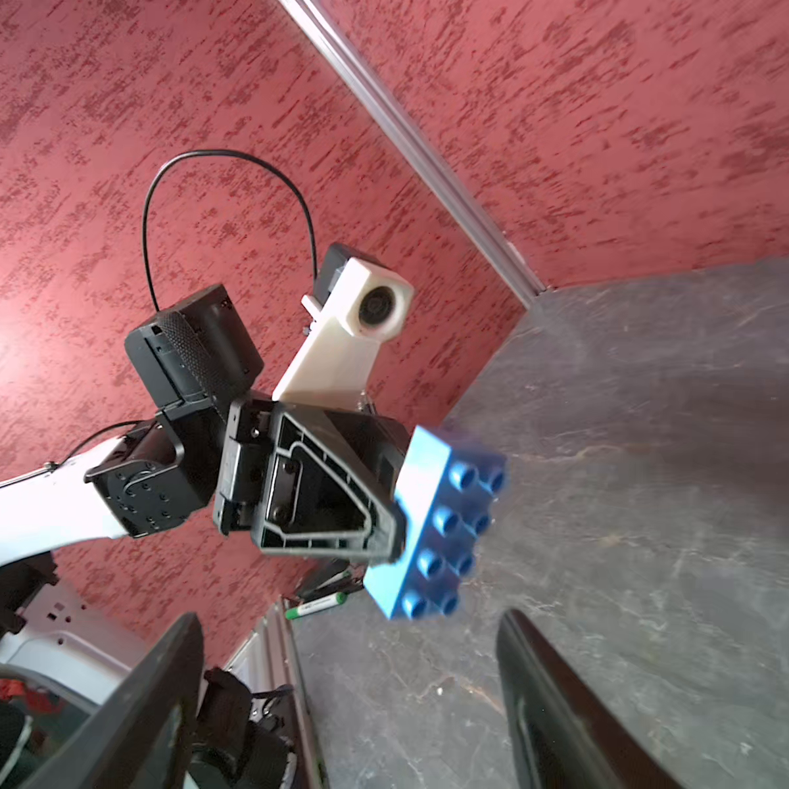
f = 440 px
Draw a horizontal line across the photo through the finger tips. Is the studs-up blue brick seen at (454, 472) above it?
Yes.

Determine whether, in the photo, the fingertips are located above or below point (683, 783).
In the photo, the fingertips are above point (683, 783).

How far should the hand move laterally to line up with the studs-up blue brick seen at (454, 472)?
It comes to 3.5 centimeters right.

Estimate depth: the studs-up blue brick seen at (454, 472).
Its depth is about 14.9 centimeters.

